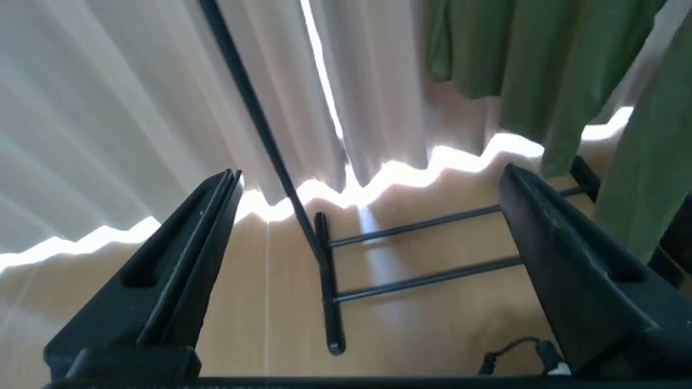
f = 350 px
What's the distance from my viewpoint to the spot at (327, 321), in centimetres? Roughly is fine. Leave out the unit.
73
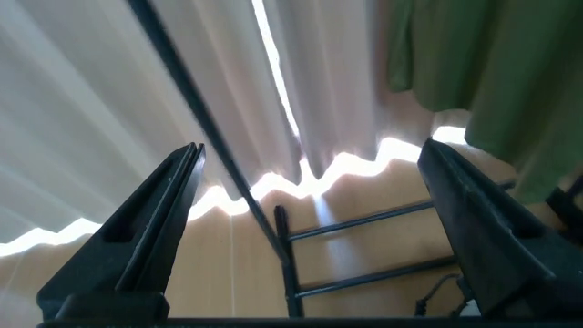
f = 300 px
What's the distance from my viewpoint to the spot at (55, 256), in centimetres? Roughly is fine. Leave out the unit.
92
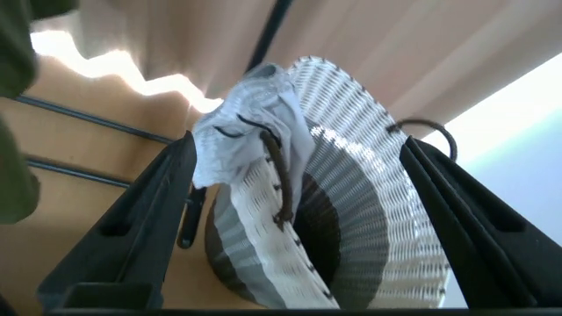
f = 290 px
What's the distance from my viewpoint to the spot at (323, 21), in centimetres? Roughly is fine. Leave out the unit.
65
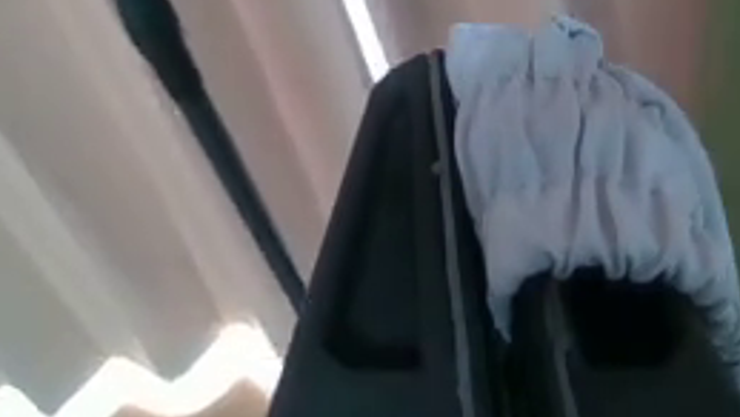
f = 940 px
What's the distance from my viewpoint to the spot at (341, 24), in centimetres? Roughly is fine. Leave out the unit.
79
